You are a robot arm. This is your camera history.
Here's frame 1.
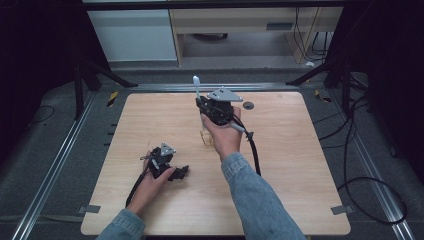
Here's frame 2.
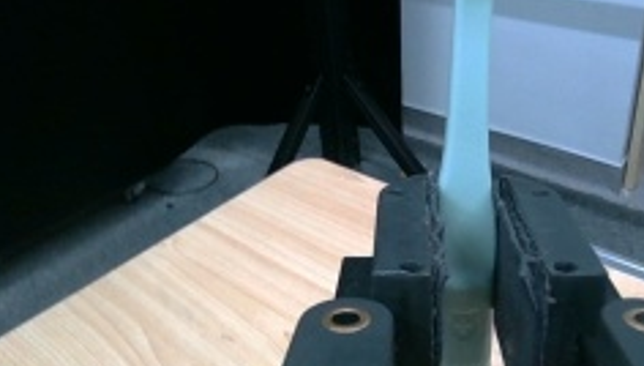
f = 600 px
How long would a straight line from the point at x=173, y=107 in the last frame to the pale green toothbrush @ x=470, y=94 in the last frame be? Just about 1.61 meters.
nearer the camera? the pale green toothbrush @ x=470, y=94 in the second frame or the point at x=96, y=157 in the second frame The pale green toothbrush @ x=470, y=94 in the second frame is closer to the camera.
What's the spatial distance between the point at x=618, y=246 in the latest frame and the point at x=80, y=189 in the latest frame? I'd say 1.31 meters.
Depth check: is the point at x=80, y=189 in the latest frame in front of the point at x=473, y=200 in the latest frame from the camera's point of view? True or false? false
